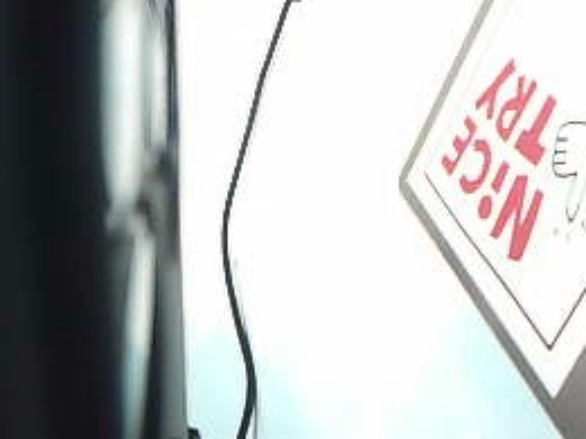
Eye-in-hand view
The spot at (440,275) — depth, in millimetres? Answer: 311 mm
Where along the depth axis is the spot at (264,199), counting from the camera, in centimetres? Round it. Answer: 46 cm
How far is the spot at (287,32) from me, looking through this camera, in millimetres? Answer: 480 mm
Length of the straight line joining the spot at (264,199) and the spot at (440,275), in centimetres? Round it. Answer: 16 cm
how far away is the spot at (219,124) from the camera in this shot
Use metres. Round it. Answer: 0.54 m
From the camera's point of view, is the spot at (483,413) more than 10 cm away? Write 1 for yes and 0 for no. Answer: 1
